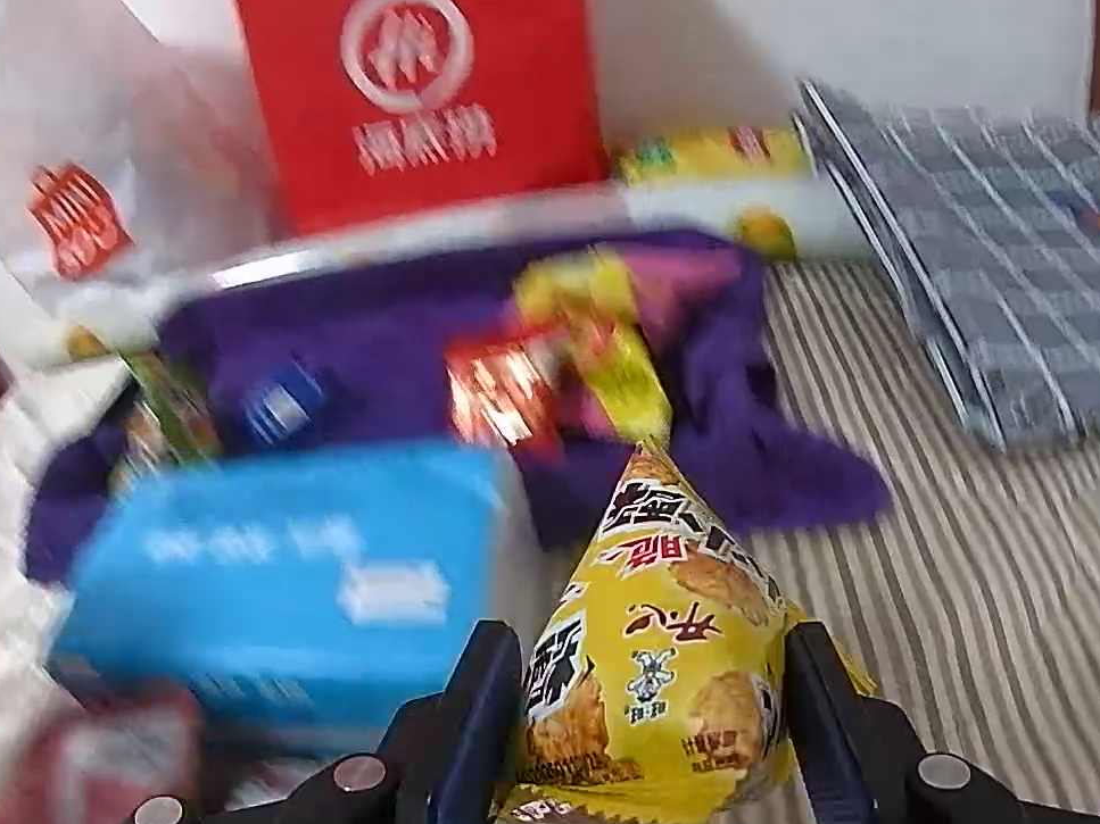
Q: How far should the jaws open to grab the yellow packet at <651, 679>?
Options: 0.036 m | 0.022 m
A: 0.036 m
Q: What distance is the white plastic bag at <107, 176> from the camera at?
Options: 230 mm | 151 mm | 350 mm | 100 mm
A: 350 mm
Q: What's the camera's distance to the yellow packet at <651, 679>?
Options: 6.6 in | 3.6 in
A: 3.6 in
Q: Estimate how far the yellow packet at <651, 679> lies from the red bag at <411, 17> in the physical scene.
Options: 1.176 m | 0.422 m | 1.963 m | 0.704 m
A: 0.422 m
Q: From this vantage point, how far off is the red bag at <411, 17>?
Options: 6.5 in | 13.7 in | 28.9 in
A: 13.7 in
